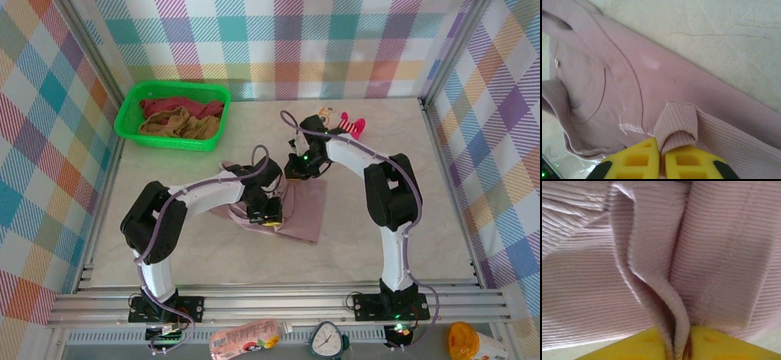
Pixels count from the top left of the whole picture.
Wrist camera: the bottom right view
Q: Estimate the sideways and vertical offset of the ribbed pink cloth at pixel (765,216) from the gripper's line of sight. In inches, please.
A: Right 1.2 in; up 1.6 in.
Q: Along the approach direction, how far is the ribbed pink cloth at pixel (765,216) past the fingertips? In inches, please.
A: About 0.6 in.
